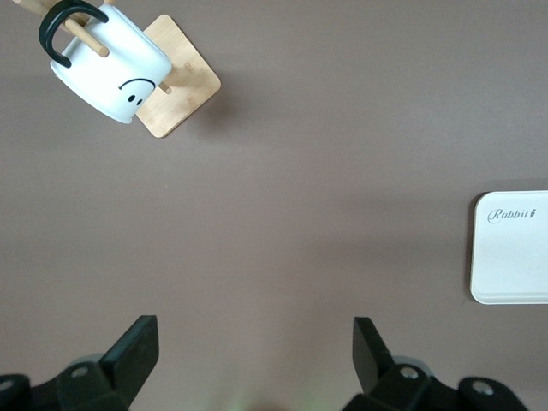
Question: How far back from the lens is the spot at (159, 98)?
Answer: 60.6 cm, roughly.

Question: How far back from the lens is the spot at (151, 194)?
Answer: 64.3 cm, roughly.

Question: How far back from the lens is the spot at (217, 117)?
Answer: 61.7 cm, roughly.

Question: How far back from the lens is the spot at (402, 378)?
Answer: 10.4 cm, roughly.

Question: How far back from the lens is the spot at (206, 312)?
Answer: 67.5 cm, roughly.

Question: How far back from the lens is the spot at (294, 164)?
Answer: 62.5 cm, roughly.

